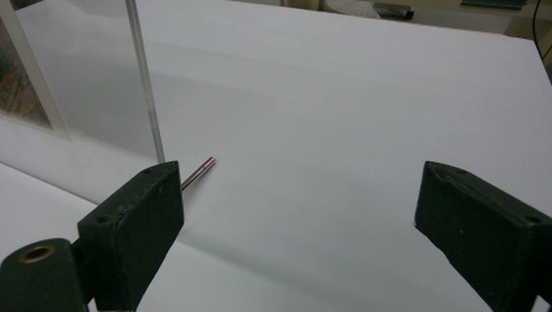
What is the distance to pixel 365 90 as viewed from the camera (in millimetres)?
297

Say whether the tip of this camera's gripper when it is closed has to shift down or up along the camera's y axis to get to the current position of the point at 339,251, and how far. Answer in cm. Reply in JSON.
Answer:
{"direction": "down", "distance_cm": 5.3}

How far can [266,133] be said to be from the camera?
0.26m

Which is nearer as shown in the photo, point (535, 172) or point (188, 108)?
point (535, 172)

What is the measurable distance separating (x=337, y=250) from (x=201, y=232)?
3.51 inches

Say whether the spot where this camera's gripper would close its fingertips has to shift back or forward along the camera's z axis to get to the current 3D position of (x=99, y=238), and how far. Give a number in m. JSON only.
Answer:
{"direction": "back", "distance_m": 0.052}

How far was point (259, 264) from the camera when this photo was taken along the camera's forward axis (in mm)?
171

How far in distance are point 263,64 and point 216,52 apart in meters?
0.07

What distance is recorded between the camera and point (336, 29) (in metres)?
0.41

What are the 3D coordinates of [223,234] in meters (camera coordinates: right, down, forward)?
(-0.034, 0.052, 0.186)

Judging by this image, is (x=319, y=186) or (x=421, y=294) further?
(x=319, y=186)

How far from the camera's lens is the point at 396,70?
322 mm

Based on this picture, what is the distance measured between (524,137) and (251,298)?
10.22 inches

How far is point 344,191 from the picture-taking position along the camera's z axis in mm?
208

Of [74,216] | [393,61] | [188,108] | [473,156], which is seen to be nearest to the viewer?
[74,216]

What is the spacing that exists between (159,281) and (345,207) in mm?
127

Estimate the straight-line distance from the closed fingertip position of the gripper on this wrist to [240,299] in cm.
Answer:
9.1

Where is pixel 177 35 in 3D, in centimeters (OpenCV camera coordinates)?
(-14.1, -17.4, 40.7)

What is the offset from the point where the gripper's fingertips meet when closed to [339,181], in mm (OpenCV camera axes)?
(39, 13, 103)

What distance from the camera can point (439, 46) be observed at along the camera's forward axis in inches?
14.17

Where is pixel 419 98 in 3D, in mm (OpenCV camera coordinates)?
(146, -58, 285)

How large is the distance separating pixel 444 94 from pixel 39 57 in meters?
0.33

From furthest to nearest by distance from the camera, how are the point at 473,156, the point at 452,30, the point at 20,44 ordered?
the point at 452,30, the point at 473,156, the point at 20,44

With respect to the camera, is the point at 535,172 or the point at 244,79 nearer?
the point at 535,172

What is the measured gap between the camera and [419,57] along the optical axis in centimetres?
34.0

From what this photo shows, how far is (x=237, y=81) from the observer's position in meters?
0.32

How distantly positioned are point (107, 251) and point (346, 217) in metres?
0.16
